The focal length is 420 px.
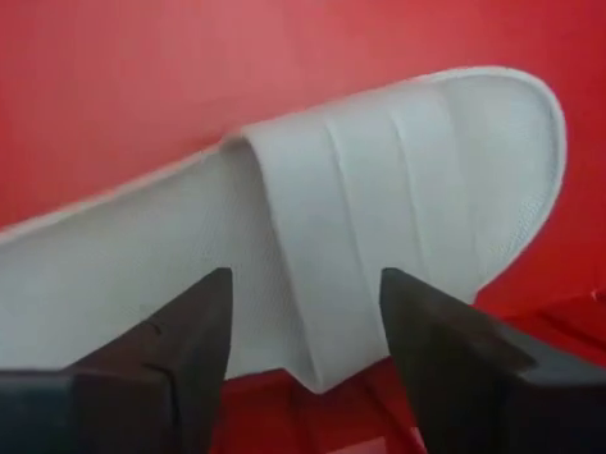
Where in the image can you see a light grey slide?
(276, 241)

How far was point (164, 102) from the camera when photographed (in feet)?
0.553

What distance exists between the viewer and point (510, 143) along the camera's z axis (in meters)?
0.187

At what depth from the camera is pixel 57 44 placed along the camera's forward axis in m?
0.155

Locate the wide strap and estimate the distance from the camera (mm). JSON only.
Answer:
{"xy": [367, 189], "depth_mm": 147}

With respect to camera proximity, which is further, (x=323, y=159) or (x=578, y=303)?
(x=578, y=303)

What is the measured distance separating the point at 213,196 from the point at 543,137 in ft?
0.477

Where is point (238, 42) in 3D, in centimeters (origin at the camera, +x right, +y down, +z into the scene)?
(-2.7, -7.8, 17.4)

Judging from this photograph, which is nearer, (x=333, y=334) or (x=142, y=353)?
(x=142, y=353)

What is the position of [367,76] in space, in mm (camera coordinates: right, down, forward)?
(28, -68, 190)

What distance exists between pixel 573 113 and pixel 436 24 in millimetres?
87

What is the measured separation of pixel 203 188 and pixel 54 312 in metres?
0.076

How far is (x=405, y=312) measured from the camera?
95 mm

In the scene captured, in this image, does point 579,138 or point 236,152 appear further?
point 579,138

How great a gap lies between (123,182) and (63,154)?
26 millimetres

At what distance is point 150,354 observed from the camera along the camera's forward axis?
0.203ft

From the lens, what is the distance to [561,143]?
19.3cm

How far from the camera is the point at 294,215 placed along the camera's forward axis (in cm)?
14.0

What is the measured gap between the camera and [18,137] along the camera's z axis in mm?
155
